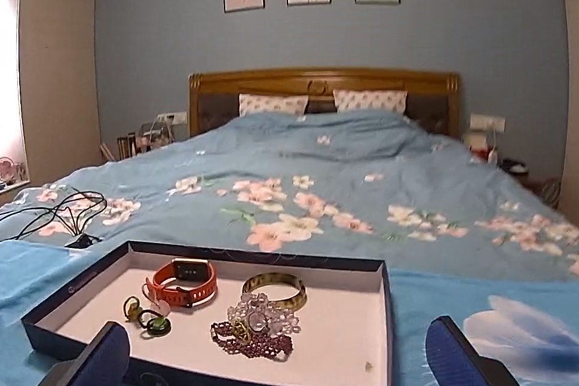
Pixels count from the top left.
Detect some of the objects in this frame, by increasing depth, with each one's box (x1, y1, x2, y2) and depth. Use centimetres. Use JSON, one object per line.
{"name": "dark red beaded bracelet", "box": [211, 321, 293, 360], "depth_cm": 29.2}
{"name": "green bangle bracelet", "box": [242, 271, 307, 313], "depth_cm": 33.6}
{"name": "orange smartwatch", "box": [142, 259, 217, 308], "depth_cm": 34.2}
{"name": "white patterned pillow", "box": [333, 90, 407, 115], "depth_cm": 209.0}
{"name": "white patterned pillow", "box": [239, 94, 308, 117], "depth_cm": 224.9}

